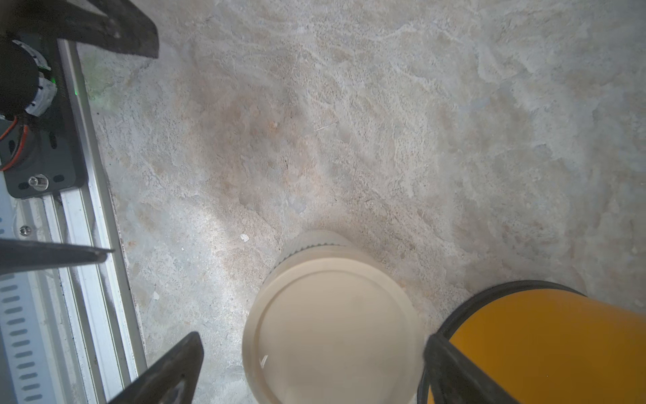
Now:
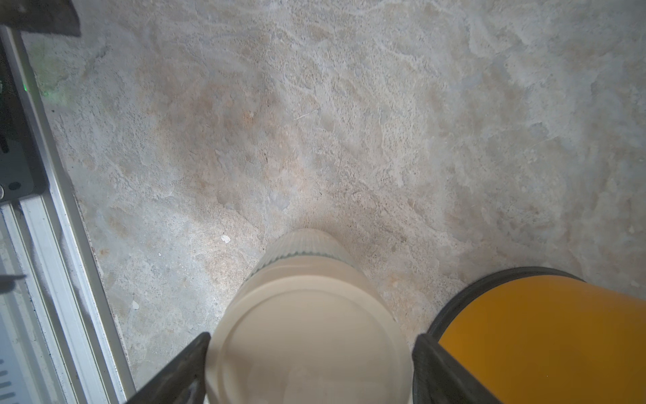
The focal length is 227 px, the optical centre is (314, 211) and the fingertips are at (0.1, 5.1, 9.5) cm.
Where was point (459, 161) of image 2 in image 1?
[466, 176]
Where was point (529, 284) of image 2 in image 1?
[534, 295]
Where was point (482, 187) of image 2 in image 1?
[488, 201]
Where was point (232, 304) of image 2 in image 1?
[264, 286]
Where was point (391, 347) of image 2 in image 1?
[408, 334]
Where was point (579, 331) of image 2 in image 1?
[582, 342]
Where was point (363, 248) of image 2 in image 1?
[374, 253]
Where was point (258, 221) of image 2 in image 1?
[276, 223]
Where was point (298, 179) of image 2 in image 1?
[315, 185]
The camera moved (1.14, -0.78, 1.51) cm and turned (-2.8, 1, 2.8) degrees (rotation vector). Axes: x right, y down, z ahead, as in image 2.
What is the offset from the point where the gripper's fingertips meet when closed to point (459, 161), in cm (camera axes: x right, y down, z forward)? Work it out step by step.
In image 1: (466, 176)
Lens distortion: small
Without the rotation = (466, 176) rotated by (2.8, -1, -2.8) degrees = (460, 158)
Shift in y = 158 − 161 = -3 px, too small to triangulate
Depth by eye ≈ 23.2 cm
Right of the camera ≈ 14.8 cm
Down from the camera ≈ -4.8 cm
Offset = (right, down, depth) − fingertips = (14.8, -4.8, 23.2) − (0.1, 5.1, 9.5) = (14.7, -9.9, 13.7) cm
Would the fingertips close on that exact spot? no
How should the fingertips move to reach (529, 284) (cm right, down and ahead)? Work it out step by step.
In image 1: (534, 295)
Lens distortion: small, but non-square pixels can throw off triangulation
Depth by eye ≈ 21.5 cm
Right of the camera ≈ 20.5 cm
Down from the camera ≈ 6.4 cm
Offset = (right, down, depth) − fingertips = (20.5, 6.4, 21.5) − (0.1, 5.1, 9.5) = (20.4, 1.3, 12.0) cm
Would the fingertips close on that exact spot? no
